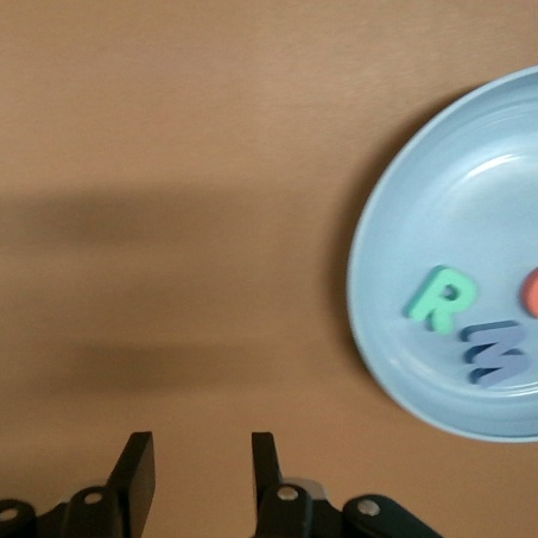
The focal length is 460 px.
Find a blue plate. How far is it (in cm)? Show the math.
Pixel: (494, 195)
Opposite edges: (478, 89), (478, 437)
Size in pixels = 437 − 89 = 348 px
True size ≈ 18.5 cm
Distance = focal length × true size ÷ size in pixels = 460 × 18.5 ÷ 348 = 24.5 cm
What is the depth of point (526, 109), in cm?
22.3
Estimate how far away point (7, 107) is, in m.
0.23
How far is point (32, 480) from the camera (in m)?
0.30
